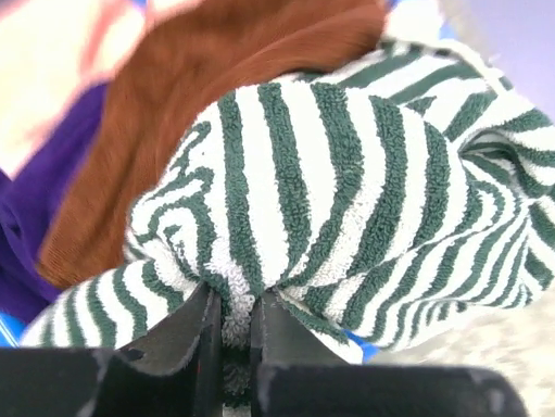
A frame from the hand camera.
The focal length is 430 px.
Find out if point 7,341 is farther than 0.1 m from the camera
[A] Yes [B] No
A

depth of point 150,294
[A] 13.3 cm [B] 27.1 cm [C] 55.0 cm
A

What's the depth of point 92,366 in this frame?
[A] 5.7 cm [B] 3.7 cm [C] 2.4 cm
B

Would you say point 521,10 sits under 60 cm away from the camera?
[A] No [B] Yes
B

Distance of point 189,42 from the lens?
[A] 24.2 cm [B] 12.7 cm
A

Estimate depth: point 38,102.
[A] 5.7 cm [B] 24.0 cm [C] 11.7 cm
B

